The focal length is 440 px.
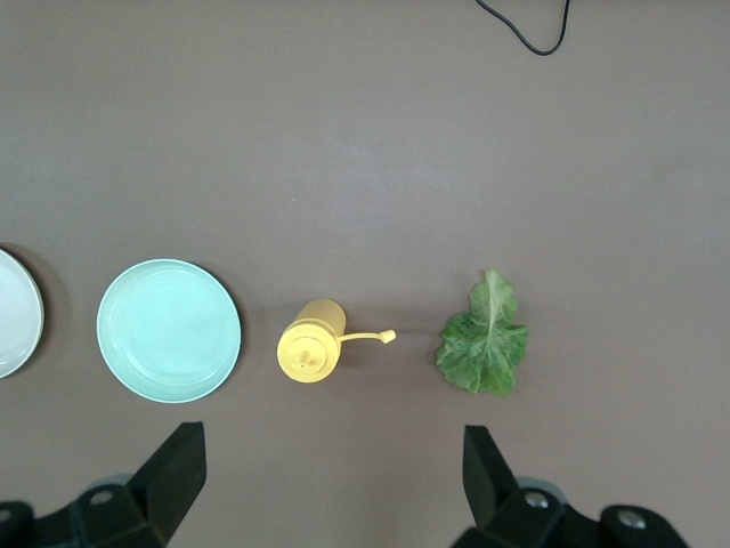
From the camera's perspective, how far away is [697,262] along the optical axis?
0.580 meters

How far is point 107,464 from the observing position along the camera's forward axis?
0.644m

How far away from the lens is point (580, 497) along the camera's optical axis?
2.043 feet

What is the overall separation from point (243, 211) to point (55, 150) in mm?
273

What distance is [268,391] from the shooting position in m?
0.622

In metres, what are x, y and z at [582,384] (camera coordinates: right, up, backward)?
(0.296, -0.149, -0.605)

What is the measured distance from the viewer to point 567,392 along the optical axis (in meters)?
0.607

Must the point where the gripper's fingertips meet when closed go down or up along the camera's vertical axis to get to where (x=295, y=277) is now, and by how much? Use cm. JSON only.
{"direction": "up", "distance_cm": 5.7}

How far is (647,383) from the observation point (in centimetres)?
60.1

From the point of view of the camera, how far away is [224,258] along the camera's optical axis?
23.80 inches

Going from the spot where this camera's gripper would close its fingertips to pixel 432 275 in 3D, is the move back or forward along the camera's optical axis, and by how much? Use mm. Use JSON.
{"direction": "forward", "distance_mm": 432}

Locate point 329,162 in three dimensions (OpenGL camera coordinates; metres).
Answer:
(-0.051, 0.150, -0.585)

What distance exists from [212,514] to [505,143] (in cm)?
66.9

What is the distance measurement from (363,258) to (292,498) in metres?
0.365

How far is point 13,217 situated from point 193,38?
0.353 metres

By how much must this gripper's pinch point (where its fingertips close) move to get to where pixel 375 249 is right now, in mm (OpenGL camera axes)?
(22, 95, -431)

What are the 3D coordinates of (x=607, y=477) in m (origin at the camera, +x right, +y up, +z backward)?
(0.339, -0.285, -0.618)

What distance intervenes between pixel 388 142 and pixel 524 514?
53.2 cm

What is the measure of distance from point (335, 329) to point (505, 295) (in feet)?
0.758

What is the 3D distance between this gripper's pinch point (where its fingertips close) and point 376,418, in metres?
0.479

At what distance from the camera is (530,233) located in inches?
23.02

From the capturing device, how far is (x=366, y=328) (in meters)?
0.607
